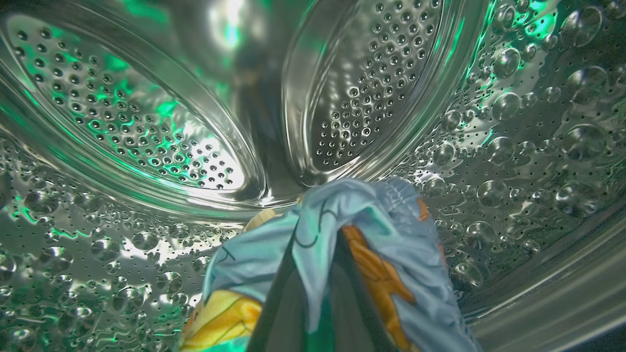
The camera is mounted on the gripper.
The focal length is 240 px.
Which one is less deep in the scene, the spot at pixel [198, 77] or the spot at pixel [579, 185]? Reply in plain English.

Pretty sure it's the spot at pixel [579, 185].

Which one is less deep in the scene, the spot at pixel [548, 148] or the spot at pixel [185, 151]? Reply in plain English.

Pretty sure it's the spot at pixel [548, 148].

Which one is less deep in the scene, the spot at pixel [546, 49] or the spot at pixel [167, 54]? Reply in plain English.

Pretty sure it's the spot at pixel [546, 49].

